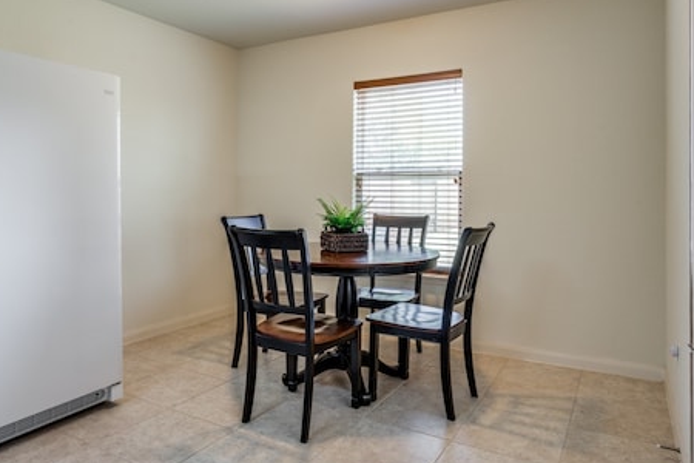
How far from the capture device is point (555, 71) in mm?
3310

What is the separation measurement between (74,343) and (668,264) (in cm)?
322

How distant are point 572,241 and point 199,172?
9.80 ft

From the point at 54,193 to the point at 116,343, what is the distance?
86 centimetres

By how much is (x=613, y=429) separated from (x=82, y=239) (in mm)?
2750

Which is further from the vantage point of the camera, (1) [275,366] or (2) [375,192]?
(2) [375,192]

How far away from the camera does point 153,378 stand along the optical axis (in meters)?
3.05

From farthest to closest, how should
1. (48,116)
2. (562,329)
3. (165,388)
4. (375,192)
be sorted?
(375,192) → (562,329) → (165,388) → (48,116)

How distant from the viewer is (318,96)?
13.8ft

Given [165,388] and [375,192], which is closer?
[165,388]

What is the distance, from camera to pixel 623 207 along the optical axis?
3.20m

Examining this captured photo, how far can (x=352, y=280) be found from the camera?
2921mm

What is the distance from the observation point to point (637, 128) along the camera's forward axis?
3.12 metres

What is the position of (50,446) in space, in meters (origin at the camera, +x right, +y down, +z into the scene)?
(-1.34, 0.96, 2.24)

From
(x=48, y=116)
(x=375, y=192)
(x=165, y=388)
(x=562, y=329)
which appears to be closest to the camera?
(x=48, y=116)

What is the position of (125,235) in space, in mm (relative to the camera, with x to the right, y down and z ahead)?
(-1654, 24, 3626)

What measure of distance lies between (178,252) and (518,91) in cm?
291

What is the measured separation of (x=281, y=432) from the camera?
2417 millimetres

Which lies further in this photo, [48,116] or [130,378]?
[130,378]

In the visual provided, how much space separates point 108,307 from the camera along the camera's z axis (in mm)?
2573

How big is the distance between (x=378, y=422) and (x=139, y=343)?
2071 millimetres

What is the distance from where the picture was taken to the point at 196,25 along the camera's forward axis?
3.87 m

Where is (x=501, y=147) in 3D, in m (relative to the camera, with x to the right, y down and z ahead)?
(1.09, -0.60, 3.52)
